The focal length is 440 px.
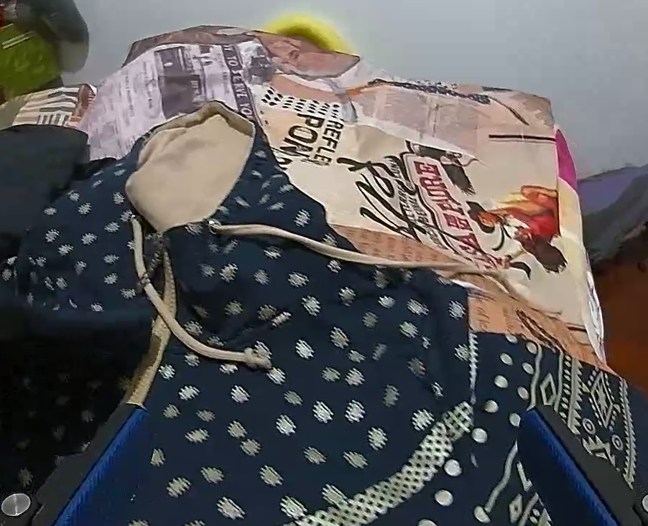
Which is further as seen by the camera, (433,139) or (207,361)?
(433,139)

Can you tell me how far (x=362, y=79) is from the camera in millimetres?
686

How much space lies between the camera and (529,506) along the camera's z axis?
18.5cm

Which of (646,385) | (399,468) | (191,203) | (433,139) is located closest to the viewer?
(399,468)

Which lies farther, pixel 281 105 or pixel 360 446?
pixel 281 105

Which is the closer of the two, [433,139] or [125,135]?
[125,135]

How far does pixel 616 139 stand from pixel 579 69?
11.92 inches

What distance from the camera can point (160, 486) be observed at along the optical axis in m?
0.190

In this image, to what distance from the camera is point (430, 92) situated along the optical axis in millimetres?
655

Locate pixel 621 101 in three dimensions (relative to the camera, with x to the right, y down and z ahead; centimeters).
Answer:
(101.2, -57.1, 120.0)

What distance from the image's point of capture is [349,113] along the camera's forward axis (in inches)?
25.18

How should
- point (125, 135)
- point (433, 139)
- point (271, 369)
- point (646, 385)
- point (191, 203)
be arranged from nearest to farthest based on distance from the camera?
point (271, 369)
point (191, 203)
point (125, 135)
point (433, 139)
point (646, 385)

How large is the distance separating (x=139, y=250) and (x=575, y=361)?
0.334 m

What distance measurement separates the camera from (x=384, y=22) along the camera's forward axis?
125.5 centimetres

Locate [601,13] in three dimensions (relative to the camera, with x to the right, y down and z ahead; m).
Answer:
(0.865, -0.806, 1.034)

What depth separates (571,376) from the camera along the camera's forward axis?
0.259 metres

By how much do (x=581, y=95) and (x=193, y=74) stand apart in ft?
4.136

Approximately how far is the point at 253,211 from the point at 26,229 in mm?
201

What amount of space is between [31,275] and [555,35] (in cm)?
147.1

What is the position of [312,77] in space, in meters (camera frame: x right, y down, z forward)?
(-0.020, -0.305, 0.686)

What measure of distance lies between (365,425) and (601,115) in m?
1.515

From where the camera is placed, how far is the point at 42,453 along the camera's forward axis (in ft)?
0.658

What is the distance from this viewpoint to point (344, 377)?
25.4 centimetres
